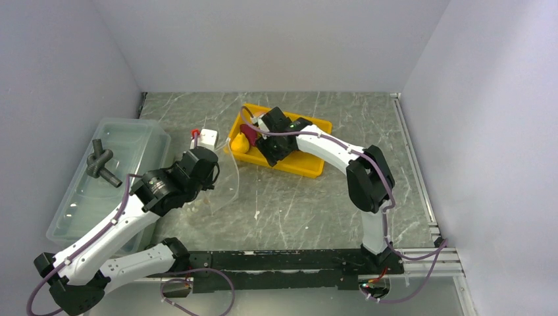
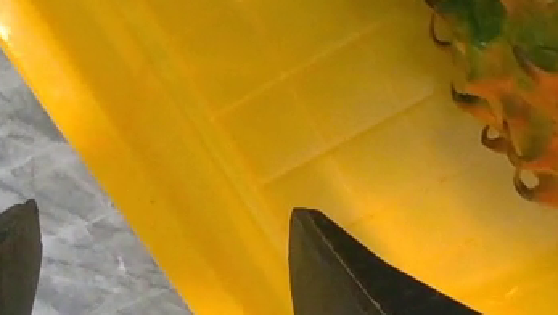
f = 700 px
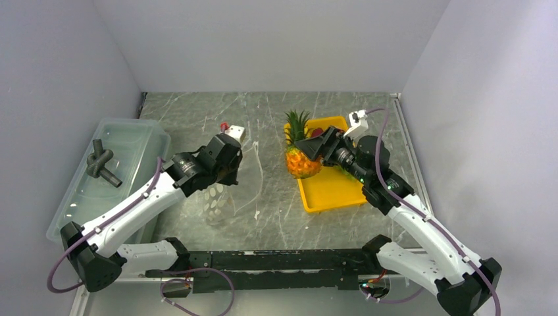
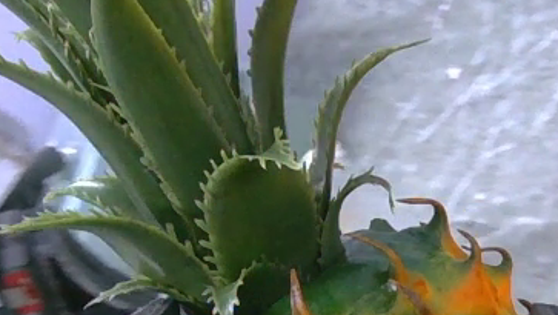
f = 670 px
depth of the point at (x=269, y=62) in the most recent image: 5.3 in
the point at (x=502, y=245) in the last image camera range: 18.8 in
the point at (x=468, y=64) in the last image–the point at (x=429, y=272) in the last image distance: 19.4 in
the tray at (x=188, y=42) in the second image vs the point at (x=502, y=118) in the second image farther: the tray at (x=188, y=42) in the second image
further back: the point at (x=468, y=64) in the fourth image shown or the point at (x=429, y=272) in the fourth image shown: the point at (x=468, y=64) in the fourth image shown
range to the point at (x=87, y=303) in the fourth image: 12.2 in
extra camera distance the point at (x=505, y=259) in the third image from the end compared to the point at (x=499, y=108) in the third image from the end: 3.4 in
